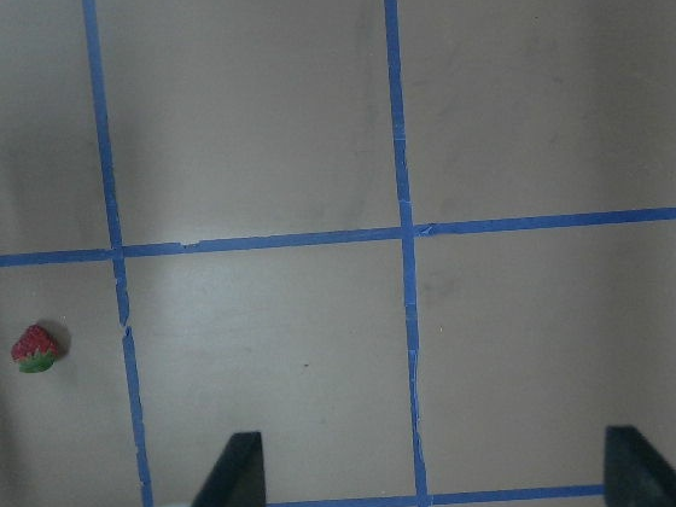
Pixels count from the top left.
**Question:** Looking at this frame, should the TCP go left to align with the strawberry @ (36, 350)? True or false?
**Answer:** True

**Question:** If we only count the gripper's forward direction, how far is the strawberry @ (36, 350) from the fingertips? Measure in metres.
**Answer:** Roughly 0.286 meters

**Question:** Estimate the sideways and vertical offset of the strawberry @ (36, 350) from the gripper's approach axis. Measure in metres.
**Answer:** Left: 0.301 meters; down: 0.062 meters

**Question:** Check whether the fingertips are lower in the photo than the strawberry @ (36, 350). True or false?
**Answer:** True

